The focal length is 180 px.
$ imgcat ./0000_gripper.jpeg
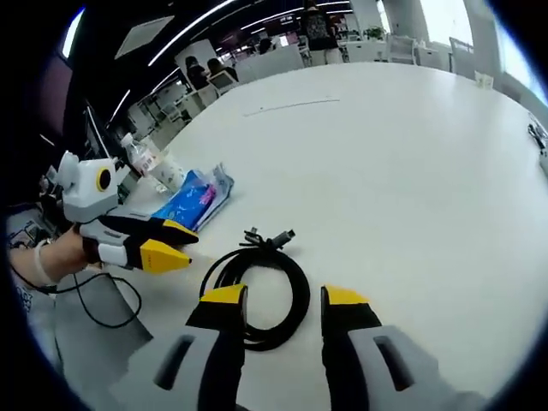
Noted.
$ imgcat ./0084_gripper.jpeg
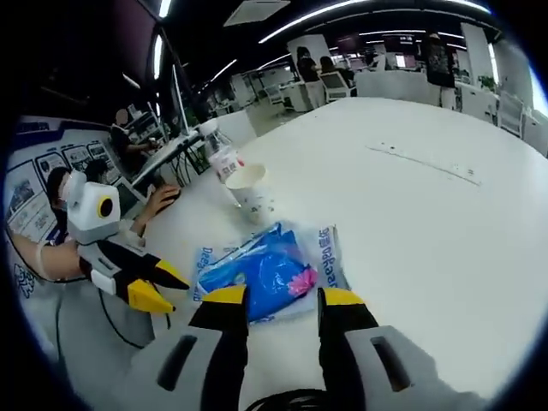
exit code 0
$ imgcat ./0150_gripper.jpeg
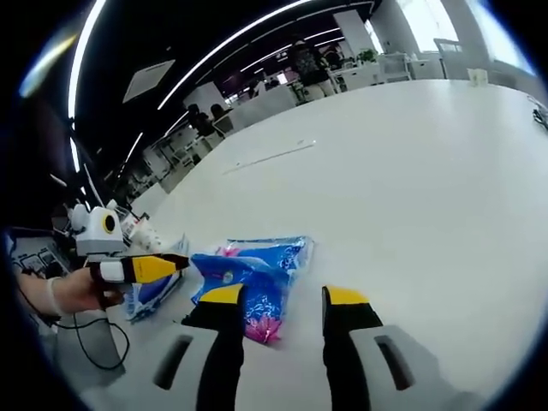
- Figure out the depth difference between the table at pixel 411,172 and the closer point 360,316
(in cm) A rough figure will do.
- The gap is 11 centimeters.
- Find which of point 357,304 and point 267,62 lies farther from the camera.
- Point 267,62, I'd say.
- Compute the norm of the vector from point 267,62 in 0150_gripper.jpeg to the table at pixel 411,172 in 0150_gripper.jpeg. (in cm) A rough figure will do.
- Approximately 343 centimeters.
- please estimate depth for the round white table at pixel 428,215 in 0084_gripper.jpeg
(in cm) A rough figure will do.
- The camera is 19 centimeters from the round white table at pixel 428,215 in 0084_gripper.jpeg.
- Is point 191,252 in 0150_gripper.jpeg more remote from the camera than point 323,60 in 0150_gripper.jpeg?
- Nope
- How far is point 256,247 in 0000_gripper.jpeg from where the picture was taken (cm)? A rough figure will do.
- About 19 centimeters from the camera.
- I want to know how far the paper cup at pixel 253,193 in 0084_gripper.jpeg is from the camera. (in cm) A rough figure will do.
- It's about 25 centimeters away.
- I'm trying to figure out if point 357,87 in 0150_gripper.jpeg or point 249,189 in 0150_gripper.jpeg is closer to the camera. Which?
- point 249,189 in 0150_gripper.jpeg
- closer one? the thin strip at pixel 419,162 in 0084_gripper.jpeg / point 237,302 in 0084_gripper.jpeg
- Point 237,302 in 0084_gripper.jpeg is nearer the lens.
